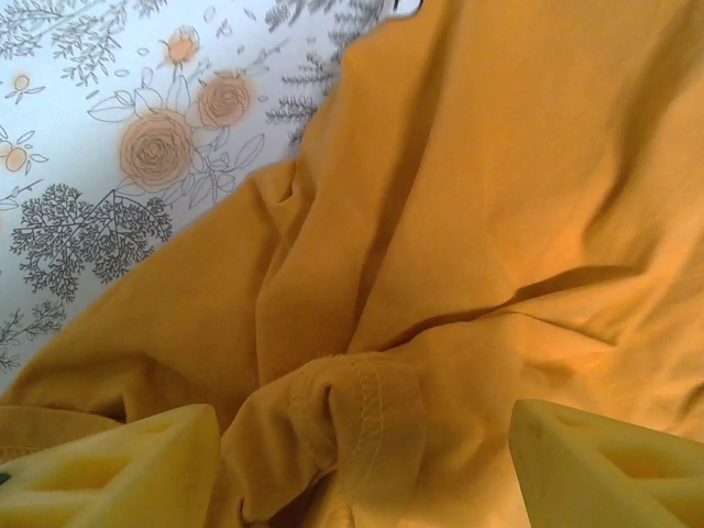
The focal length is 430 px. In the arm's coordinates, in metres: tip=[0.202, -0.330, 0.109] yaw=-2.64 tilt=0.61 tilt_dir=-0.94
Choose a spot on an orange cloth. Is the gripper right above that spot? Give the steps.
Orange cloth: at (477, 239)
Spot straight below the gripper: (372, 400)
Error right in the picture ≈ 0.040 m
Error up in the picture ≈ 0.054 m
Picture right, in the arm's axes = (cos(yaw), sin(yaw)) = (cos(-2.64), sin(-2.64)) = (-0.877, -0.481)
Picture up, in the arm's axes = (-sin(yaw), cos(yaw)) = (0.481, -0.877)
Move = error right · picture right + error up · picture up = 0.040 · (-0.877, -0.481) + 0.054 · (0.481, -0.877) = (-0.009, -0.067) m
Target = tip + move = (0.202, -0.330) + (-0.009, -0.067) = (0.193, -0.397) m
Distance to move = √((-0.009)² + (-0.067)²) = 0.068 m
Lined up (within 0.02 m)? 0.068 ≥ 0.02, so no
